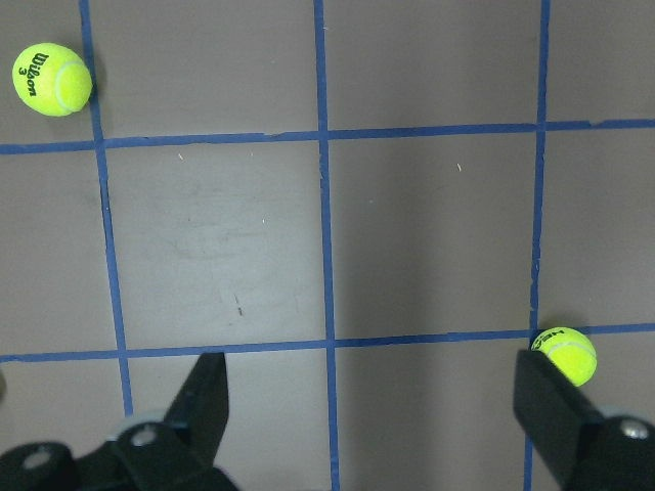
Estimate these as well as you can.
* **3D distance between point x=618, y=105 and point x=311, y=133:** 34 cm
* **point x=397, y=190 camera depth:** 53 cm
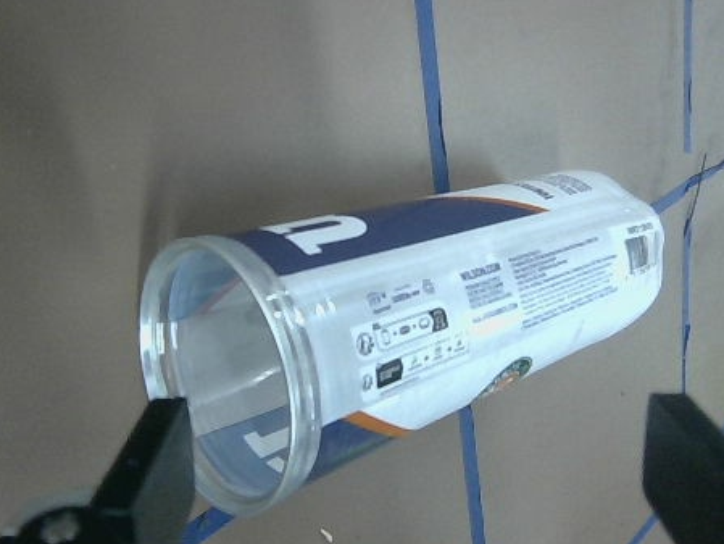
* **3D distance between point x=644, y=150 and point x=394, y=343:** 31 cm
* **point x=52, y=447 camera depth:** 22 cm
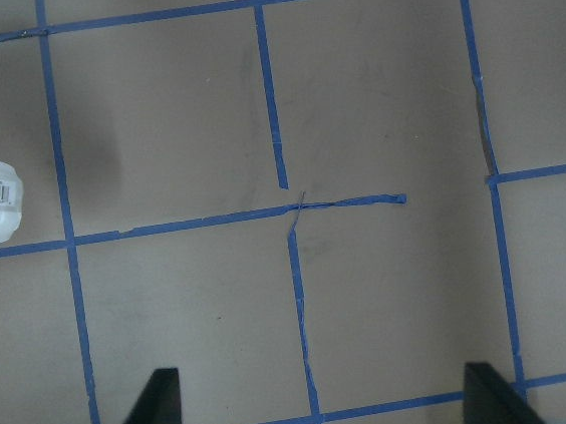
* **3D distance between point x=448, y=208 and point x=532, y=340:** 18 cm
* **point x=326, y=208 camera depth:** 53 cm
